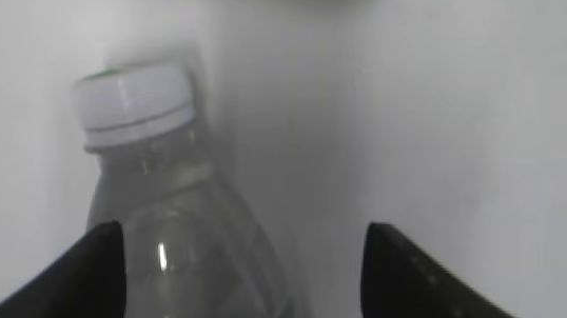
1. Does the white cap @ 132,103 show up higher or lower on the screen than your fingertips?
Higher.
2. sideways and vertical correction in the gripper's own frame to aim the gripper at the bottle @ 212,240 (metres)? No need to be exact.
Left: 0.01 metres and down: 0.02 metres.
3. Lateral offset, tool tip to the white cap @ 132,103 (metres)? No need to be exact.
Left: 0.03 metres.
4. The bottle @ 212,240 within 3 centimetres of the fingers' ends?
Nope.
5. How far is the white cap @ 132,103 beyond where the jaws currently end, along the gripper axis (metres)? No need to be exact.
0.05 metres.
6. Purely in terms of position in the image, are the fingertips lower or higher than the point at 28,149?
Lower.
